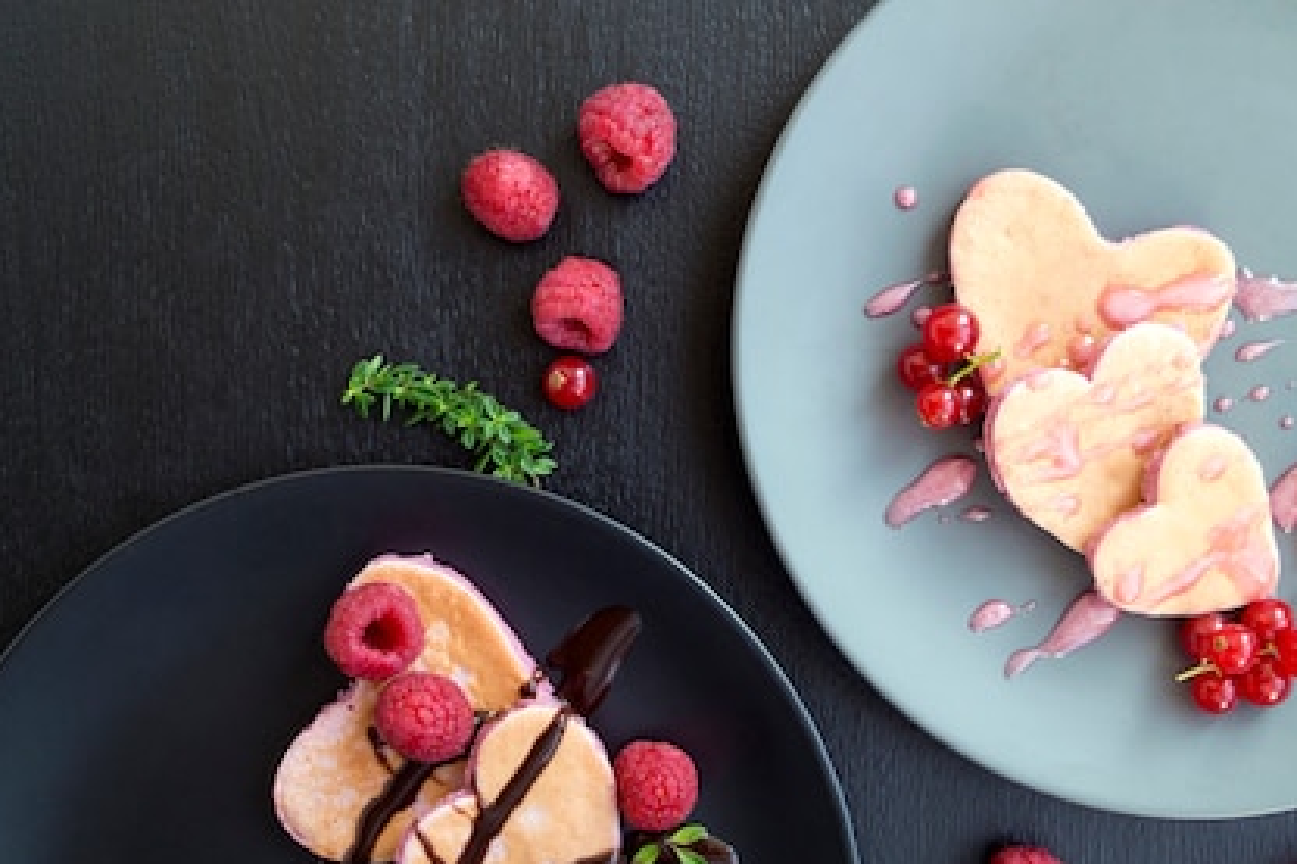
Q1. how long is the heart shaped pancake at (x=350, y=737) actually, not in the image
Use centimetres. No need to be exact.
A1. 7 centimetres

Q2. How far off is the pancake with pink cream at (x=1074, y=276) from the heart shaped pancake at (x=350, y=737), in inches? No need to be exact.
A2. 7 inches

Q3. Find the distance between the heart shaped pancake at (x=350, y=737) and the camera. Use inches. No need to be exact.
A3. 18 inches

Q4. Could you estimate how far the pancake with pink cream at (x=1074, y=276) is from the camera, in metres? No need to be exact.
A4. 0.46 metres

